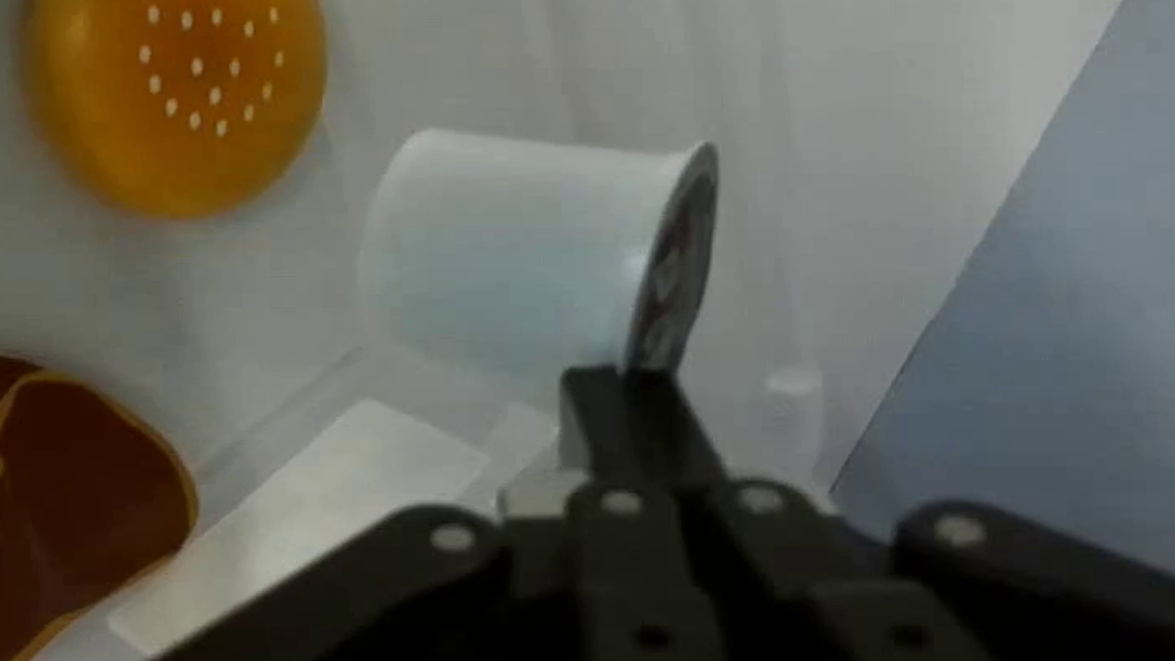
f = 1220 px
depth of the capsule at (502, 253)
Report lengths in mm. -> The camera is 179 millimeters from the capsule at (502, 253).
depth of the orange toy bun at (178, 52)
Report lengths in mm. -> The camera is 251 millimeters from the orange toy bun at (178, 52).
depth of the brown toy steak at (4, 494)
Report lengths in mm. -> The camera is 247 millimeters from the brown toy steak at (4, 494).
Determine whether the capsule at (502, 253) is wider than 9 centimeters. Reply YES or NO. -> NO
